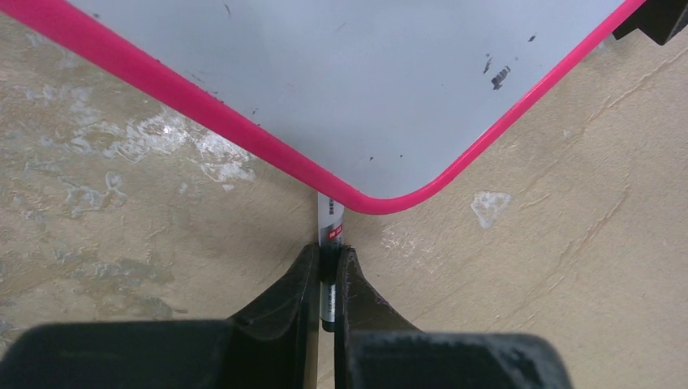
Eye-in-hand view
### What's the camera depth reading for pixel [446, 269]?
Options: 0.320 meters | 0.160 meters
0.160 meters

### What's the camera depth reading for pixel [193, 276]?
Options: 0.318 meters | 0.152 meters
0.152 meters

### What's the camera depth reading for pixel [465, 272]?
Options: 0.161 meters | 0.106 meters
0.161 meters

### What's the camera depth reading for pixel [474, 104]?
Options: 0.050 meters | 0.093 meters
0.093 meters

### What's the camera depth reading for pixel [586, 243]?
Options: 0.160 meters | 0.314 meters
0.160 meters

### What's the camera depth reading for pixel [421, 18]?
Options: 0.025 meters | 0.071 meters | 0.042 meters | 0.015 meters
0.071 meters

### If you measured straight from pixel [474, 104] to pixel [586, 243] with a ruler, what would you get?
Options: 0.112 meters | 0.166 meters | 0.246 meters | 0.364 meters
0.112 meters

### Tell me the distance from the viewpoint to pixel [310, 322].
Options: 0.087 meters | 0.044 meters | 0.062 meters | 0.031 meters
0.087 meters

